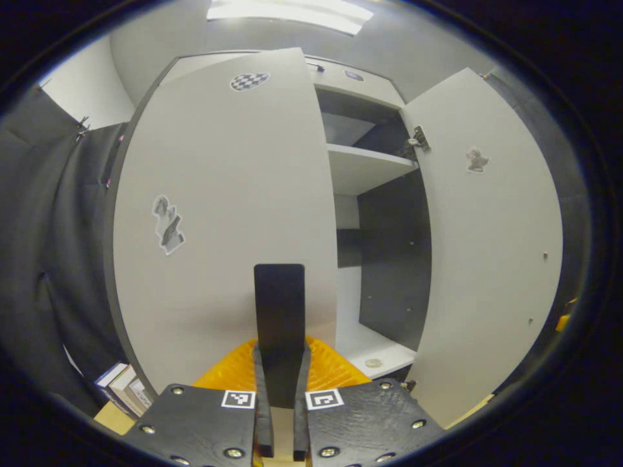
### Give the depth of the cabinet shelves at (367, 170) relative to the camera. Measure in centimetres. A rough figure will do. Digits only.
42

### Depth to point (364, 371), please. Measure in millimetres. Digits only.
341

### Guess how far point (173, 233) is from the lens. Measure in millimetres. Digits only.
203

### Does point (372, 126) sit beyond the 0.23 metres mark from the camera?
Yes

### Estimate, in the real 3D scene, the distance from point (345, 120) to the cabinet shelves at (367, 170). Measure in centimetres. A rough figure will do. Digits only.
18

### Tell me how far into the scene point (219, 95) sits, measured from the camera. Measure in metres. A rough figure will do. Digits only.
0.24

